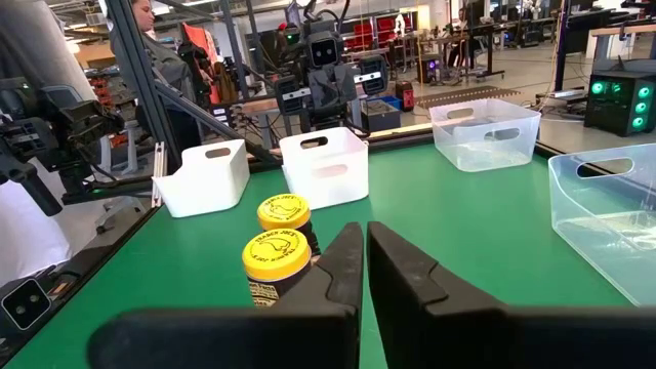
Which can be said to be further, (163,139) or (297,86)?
(163,139)

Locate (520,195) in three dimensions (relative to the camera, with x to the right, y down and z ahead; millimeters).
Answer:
(283, 17, 484)

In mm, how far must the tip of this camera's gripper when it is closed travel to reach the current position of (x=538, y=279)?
295

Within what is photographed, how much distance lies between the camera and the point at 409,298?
0.213ft

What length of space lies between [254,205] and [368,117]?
2.122 meters

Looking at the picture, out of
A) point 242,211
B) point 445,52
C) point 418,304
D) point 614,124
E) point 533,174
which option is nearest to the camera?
point 418,304

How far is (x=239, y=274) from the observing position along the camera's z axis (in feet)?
1.441

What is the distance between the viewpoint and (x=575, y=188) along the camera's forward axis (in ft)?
1.432

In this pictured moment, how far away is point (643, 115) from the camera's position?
2.918 metres

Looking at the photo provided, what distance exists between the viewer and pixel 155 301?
1.343 feet

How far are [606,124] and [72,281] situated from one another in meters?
4.123

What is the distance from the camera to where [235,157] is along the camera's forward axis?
67.3 centimetres

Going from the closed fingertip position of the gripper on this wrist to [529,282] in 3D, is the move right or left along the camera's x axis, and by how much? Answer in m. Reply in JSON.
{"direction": "right", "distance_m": 0.184}

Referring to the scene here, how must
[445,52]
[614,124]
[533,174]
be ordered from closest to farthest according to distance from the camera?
[533,174]
[614,124]
[445,52]

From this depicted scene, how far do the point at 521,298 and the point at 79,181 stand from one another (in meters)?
0.893

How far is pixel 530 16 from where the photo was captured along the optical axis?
4545 mm

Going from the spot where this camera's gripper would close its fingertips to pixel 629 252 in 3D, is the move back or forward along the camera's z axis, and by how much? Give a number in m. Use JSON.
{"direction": "forward", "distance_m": 0.208}

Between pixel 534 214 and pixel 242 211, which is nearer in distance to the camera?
pixel 534 214

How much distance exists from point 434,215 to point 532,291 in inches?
7.05

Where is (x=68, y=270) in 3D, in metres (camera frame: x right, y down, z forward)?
(-0.389, 0.129, 0.493)

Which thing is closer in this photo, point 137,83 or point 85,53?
point 137,83

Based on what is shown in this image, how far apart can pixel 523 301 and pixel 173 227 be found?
1.830 ft

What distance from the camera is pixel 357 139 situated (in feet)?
1.943

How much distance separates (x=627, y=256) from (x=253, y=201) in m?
0.556

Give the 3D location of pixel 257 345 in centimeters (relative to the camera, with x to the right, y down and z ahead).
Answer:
(-0.7, 1.7, 3.5)

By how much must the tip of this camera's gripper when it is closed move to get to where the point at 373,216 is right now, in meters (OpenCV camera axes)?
(0.060, 0.032, 0.396)

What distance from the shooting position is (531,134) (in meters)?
0.560
